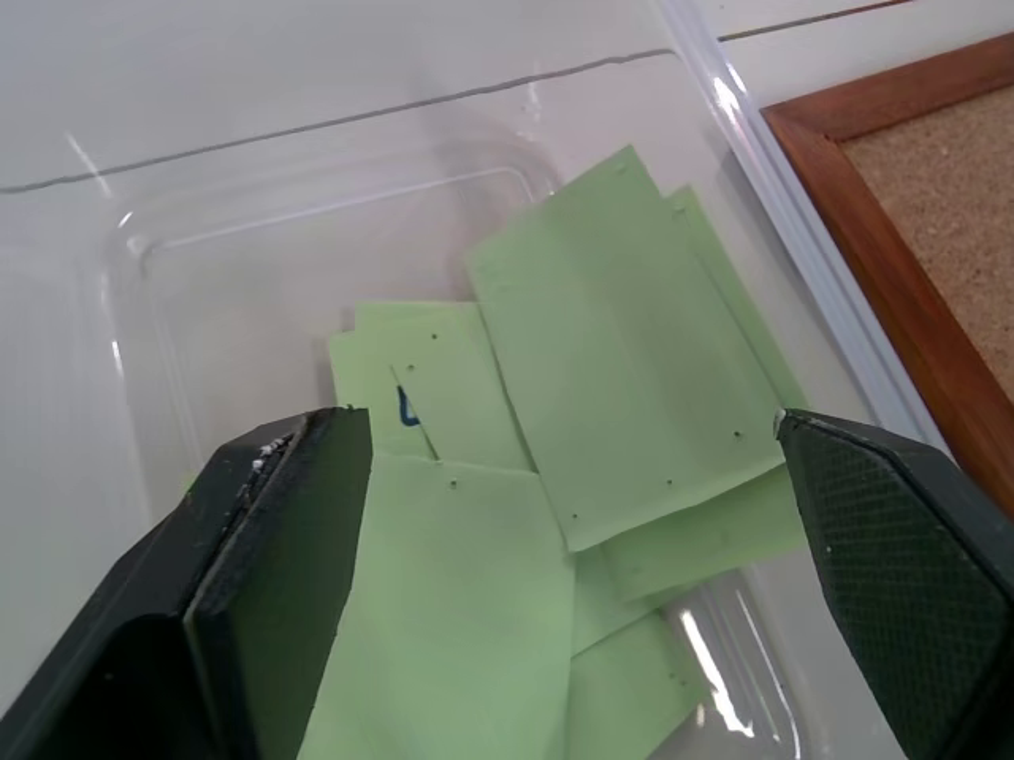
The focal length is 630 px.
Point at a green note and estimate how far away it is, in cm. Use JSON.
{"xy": [645, 402], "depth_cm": 14.4}
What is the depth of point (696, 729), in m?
0.141
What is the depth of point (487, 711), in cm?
13.1
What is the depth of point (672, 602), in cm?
14.4
